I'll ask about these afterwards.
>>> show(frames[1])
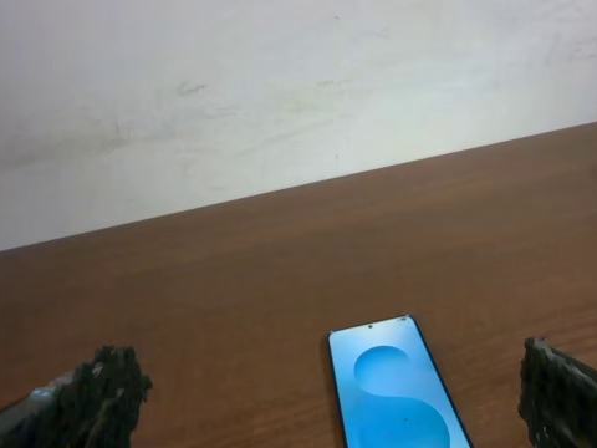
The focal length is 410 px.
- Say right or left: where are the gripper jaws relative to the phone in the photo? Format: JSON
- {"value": "left"}
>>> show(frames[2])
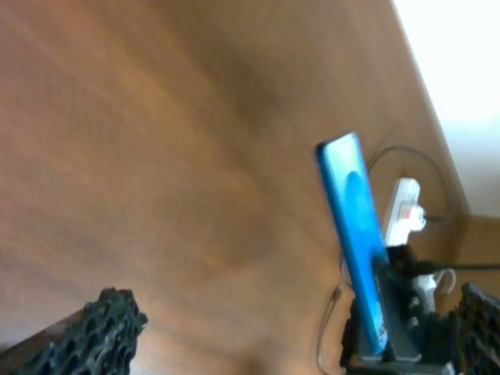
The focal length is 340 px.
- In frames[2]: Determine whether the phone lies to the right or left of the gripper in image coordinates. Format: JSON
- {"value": "right"}
